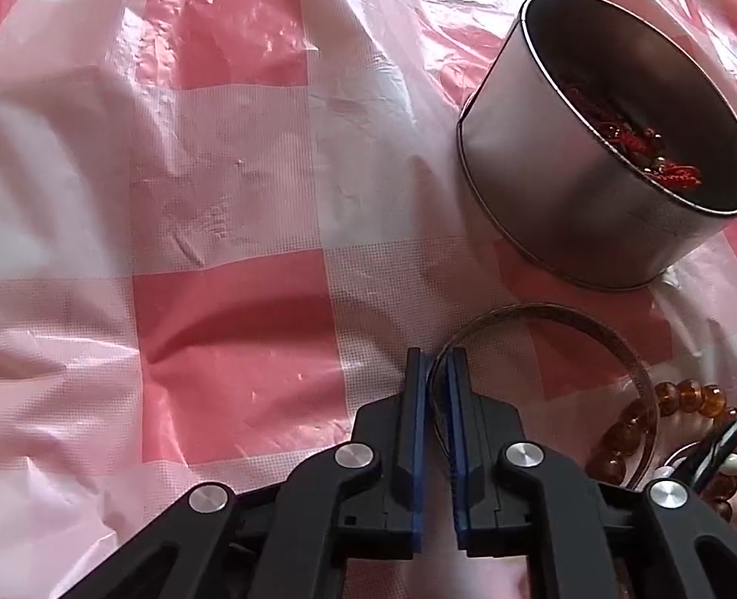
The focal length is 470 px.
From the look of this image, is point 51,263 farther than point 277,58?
No

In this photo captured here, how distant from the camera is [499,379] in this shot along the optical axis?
4.78 inches

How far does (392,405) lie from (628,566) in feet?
0.193

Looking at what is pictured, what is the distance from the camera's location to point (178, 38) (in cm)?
12.4

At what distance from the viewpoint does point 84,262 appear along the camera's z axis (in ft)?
0.363

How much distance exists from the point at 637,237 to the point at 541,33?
7.9cm

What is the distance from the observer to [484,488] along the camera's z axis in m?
0.076

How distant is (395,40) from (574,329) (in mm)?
118

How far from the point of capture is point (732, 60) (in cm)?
23.1

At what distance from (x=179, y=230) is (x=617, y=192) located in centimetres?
11.7

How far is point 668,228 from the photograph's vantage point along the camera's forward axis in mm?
107

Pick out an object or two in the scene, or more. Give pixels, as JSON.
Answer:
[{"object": "metal bangle", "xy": [553, 329]}]

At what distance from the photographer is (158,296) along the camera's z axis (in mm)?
120

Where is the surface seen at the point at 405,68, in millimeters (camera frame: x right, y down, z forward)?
(12, -79, 148)

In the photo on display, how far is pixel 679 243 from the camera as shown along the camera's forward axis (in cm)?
11.4

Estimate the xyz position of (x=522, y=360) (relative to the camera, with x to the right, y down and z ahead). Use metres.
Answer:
(0.042, 0.017, 0.124)

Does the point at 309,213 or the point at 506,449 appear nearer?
the point at 506,449

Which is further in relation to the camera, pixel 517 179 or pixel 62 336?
pixel 517 179
